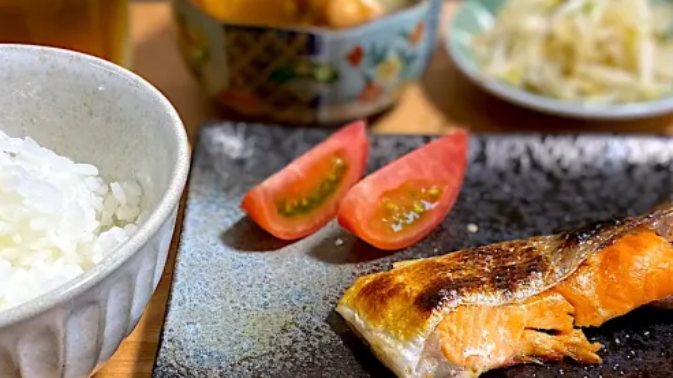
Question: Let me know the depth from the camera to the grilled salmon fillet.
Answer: 0.353 meters

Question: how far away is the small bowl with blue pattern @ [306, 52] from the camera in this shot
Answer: 0.415 meters

